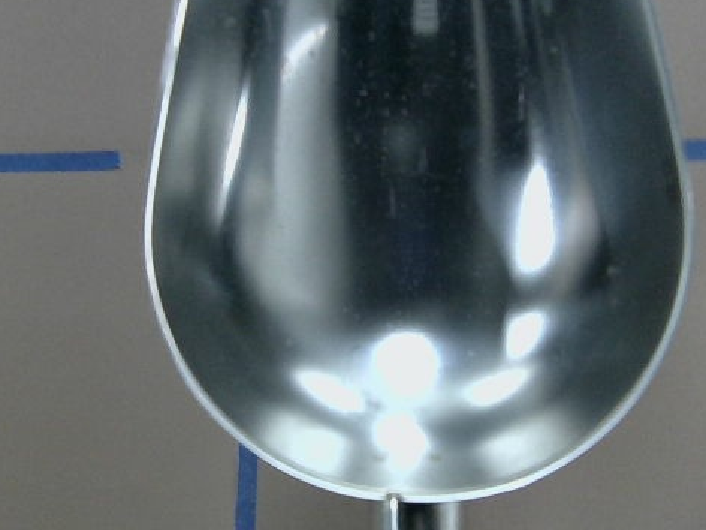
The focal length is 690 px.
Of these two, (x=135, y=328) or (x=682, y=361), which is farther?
(x=135, y=328)

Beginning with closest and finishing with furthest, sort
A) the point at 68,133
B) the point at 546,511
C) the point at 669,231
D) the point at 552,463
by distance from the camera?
1. the point at 552,463
2. the point at 669,231
3. the point at 546,511
4. the point at 68,133

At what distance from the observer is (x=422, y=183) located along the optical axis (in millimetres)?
190

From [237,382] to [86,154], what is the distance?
22.2 centimetres

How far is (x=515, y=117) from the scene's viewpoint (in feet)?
0.621

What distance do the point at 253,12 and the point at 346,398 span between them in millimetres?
107

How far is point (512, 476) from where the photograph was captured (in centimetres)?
15.3

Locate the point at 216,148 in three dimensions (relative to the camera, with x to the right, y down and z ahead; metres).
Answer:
(-0.037, -0.032, 0.190)

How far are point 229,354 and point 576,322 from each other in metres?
0.090

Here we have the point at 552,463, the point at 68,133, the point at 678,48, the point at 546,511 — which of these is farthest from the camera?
the point at 68,133

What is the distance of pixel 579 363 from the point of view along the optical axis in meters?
0.173

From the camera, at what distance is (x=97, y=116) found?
1.160 ft

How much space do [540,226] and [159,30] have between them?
0.251 meters

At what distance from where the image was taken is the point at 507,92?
0.190 m

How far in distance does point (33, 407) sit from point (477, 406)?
25.3cm

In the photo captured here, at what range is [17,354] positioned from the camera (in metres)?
0.341

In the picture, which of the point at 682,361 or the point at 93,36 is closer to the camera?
the point at 682,361

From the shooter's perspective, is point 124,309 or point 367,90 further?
point 124,309

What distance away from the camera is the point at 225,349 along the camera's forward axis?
179mm

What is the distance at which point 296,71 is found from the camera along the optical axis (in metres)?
0.193

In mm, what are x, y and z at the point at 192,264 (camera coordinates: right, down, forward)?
(-42, 0, 182)

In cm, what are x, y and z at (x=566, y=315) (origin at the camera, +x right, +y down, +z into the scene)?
(5.5, 1.3, 17.9)

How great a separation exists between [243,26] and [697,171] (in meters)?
0.227
